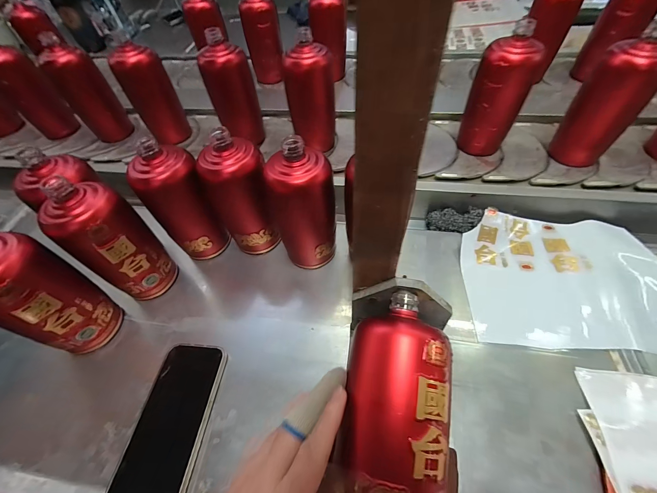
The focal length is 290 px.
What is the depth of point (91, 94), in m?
0.54
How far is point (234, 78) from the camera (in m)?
0.49
